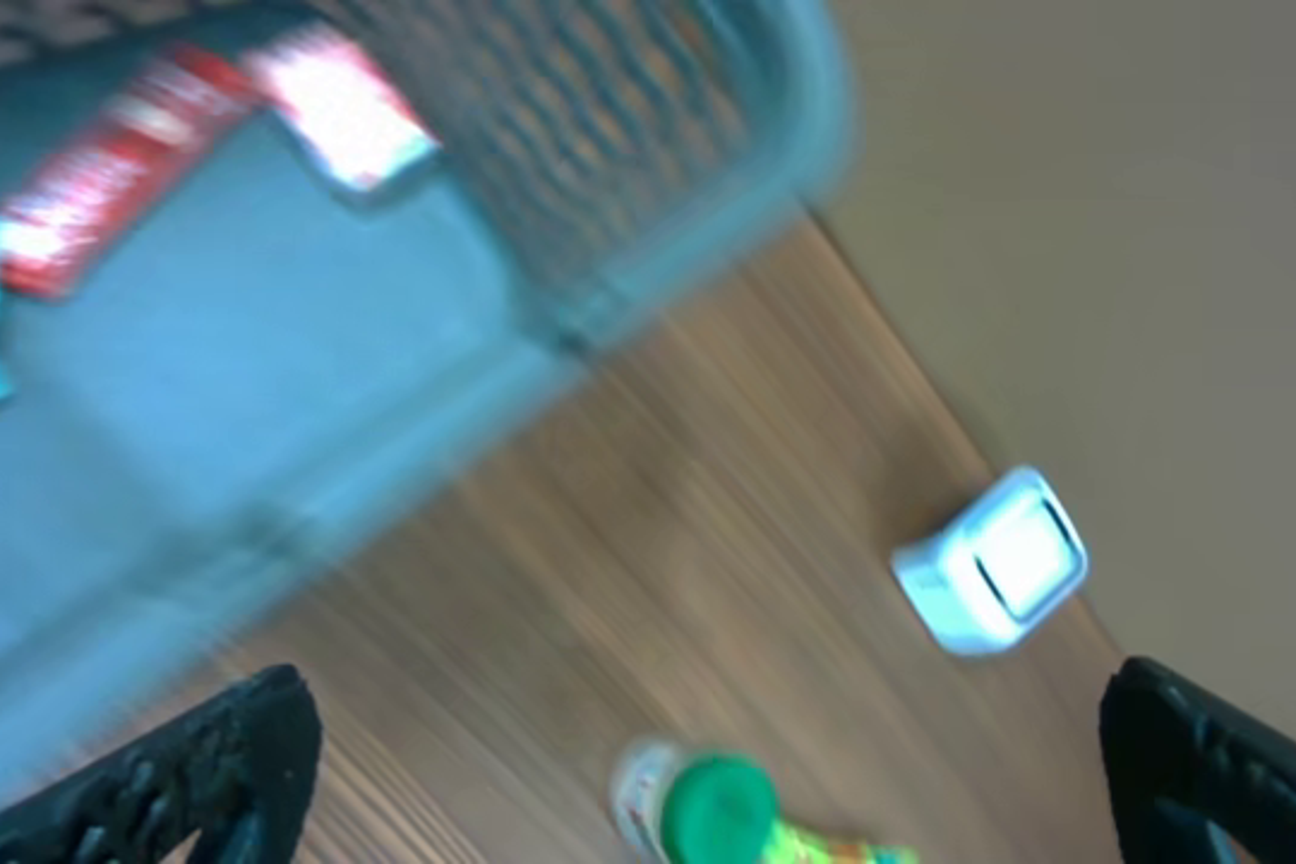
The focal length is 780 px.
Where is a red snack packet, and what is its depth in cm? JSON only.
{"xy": [181, 104], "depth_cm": 39.2}
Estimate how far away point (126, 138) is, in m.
0.38
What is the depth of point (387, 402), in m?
0.41
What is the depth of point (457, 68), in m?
0.41
